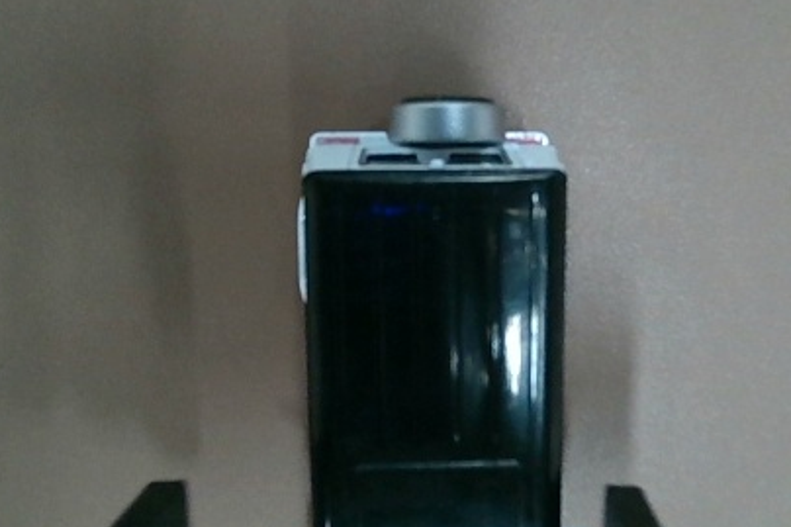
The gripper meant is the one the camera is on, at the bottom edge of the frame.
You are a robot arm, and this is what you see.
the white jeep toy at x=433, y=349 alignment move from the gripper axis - right 0.7 centimeters, up 4.4 centimeters
